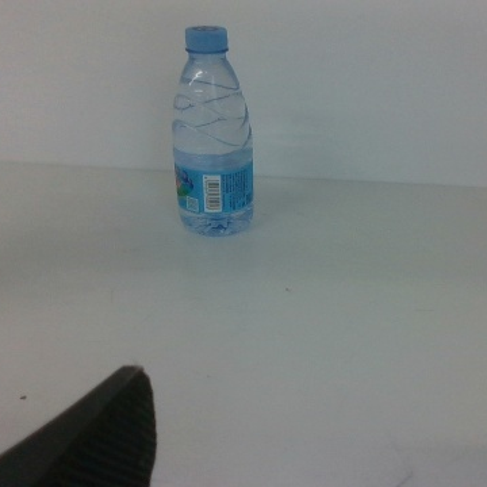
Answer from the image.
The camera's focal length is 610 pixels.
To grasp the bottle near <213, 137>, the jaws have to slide left.
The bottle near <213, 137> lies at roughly 48.5 cm from the camera.
